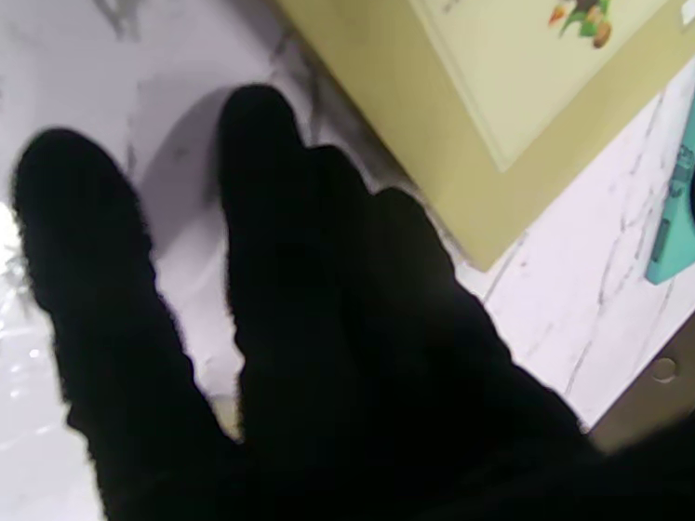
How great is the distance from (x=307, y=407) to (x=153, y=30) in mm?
72

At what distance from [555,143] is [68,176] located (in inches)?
5.64

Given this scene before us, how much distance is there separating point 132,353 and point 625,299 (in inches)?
10.73

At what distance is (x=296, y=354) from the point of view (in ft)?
0.261

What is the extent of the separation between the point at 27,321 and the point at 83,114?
43 millimetres

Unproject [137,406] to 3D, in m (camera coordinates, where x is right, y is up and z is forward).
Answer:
(-0.031, -0.022, 0.079)

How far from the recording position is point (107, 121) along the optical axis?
9.6 cm

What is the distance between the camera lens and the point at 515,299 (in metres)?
0.208

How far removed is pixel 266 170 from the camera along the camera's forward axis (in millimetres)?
97

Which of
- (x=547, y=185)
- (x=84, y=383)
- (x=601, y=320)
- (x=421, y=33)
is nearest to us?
(x=84, y=383)

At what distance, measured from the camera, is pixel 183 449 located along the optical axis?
77 mm

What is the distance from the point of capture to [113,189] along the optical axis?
0.302ft

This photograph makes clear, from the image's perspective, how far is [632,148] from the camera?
0.208 metres

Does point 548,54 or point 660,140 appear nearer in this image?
point 548,54

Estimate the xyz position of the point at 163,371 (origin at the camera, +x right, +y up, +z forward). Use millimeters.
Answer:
(-29, -18, 84)

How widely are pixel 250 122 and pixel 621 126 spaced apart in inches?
5.88

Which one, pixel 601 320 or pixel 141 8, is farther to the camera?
pixel 601 320

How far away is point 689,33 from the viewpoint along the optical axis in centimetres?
18.1

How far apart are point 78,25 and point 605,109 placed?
16.3cm

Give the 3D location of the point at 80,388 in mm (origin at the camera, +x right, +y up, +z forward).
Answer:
(-41, -19, 81)

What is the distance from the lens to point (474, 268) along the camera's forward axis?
17.9cm

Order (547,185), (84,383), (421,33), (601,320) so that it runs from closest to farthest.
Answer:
(84,383), (421,33), (547,185), (601,320)

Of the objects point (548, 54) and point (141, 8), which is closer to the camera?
point (141, 8)
